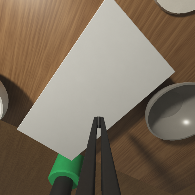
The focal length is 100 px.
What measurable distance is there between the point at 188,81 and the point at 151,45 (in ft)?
0.36

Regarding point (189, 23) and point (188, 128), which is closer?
point (189, 23)

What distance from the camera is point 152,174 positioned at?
278 mm

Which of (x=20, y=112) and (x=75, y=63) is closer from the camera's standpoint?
(x=75, y=63)

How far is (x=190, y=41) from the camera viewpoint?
0.499 feet

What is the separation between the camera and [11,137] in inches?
59.41

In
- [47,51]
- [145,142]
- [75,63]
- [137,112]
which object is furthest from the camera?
[145,142]

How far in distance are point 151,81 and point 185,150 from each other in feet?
0.73

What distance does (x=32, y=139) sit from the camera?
1.51m

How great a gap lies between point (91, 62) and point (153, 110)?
0.496 feet

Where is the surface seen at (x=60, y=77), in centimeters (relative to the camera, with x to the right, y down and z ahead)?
(-5.5, -3.0, 14.7)

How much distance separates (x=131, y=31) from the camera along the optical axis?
0.12m

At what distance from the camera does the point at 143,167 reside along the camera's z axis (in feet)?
0.88

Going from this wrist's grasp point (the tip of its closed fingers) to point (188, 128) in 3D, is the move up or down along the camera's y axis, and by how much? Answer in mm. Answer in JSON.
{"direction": "down", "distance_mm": 28}

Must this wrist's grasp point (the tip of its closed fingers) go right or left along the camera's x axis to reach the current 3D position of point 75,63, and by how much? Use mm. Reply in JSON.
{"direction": "left", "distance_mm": 33}

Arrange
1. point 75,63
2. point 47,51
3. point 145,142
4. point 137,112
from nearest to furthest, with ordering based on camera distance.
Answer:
point 75,63 → point 47,51 → point 137,112 → point 145,142

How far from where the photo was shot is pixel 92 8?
0.460 ft

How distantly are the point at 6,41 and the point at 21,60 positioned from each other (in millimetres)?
33

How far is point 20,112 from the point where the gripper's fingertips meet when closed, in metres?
0.18

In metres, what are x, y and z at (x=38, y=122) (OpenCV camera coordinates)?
(-0.109, 0.045, 0.180)

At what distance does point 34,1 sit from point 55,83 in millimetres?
118

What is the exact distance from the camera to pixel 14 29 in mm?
153

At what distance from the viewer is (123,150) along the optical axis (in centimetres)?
24.6

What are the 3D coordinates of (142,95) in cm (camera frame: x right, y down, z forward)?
(7.0, -0.4, 15.4)

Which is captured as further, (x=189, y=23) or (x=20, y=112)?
(x=20, y=112)

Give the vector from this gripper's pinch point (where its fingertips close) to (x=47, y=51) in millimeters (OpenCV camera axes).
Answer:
(-86, -104, 28)

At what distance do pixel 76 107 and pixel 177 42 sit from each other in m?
0.19
